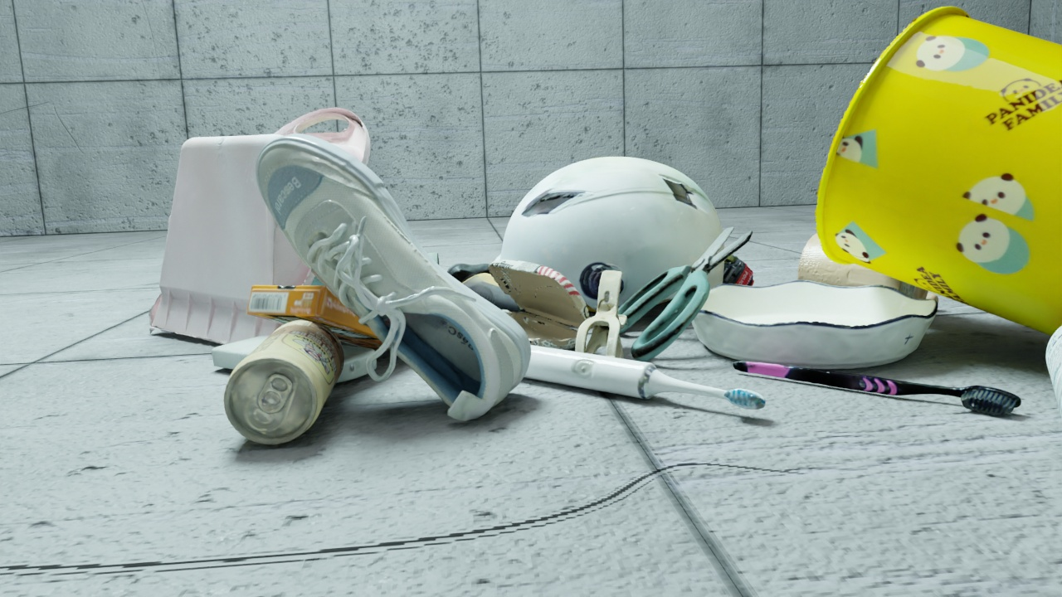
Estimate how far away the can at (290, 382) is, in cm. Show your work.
Edges: (333, 336), (238, 431)
True size across the view ≈ 9.0 cm
Size in the image = sqrt((333 - 238)^2 + (431 - 336)^2) = 134 px
Focal length ≈ 760 px
Depth = focal length * true size / size in the image = 760 * 9.0 / 134 = 51.0 cm
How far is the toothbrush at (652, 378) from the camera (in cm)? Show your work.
Edges: (529, 361), (765, 401)
True size across the view ≈ 17.2 cm
Size in the image = sqrt((765 - 529)^2 + (401 - 361)^2) = 239 px
Depth = focal length * true size / size in the image = 760 * 17.2 / 239 = 54.7 cm
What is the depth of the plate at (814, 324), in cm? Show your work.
Edges: (697, 316), (926, 332)
True size across the view ≈ 20.1 cm
Size in the image = sqrt((926 - 697)^2 + (332 - 316)^2) = 230 px
Depth = focal length * true size / size in the image = 760 * 20.1 / 230 = 66.4 cm
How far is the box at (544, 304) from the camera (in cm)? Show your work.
Edges: (503, 260), (571, 349)
True size across the view ≈ 10.4 cm
Size in the image = sqrt((571 - 503)^2 + (349 - 260)^2) = 112 px
Depth = focal length * true size / size in the image = 760 * 10.4 / 112 = 70.6 cm
